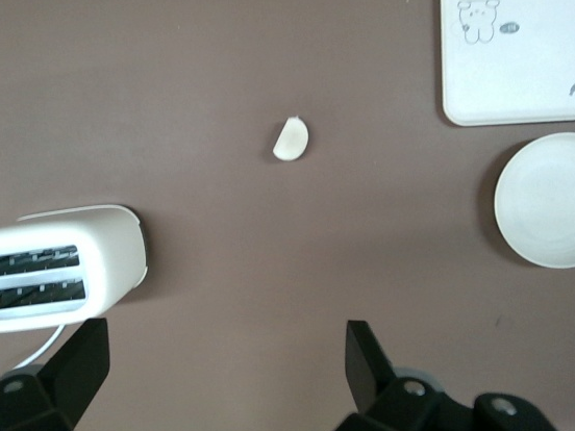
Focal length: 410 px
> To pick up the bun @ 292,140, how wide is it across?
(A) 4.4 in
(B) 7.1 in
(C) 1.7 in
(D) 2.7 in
(C) 1.7 in
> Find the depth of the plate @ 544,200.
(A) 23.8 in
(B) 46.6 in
(A) 23.8 in
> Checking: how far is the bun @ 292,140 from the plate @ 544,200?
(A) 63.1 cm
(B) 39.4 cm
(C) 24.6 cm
(B) 39.4 cm
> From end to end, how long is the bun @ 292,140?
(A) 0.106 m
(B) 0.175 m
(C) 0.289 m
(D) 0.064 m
(D) 0.064 m
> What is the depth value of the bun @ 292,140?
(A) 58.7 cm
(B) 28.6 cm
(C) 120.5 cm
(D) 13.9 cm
(A) 58.7 cm
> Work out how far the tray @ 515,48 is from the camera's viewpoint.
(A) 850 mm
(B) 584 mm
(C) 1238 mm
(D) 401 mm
(B) 584 mm
